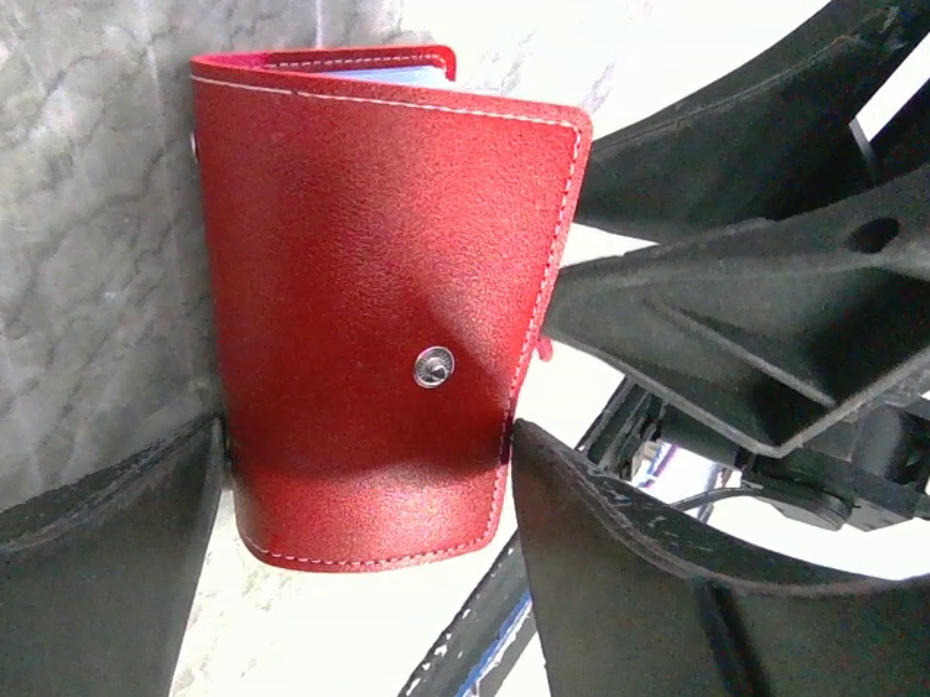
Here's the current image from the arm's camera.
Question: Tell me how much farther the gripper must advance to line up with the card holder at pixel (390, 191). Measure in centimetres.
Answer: 1.2 centimetres.

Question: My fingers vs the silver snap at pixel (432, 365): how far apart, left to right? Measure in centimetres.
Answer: 1.5 centimetres right.

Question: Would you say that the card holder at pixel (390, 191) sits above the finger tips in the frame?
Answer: Yes.

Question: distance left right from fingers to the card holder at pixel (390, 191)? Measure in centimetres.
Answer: 0.6 centimetres right.

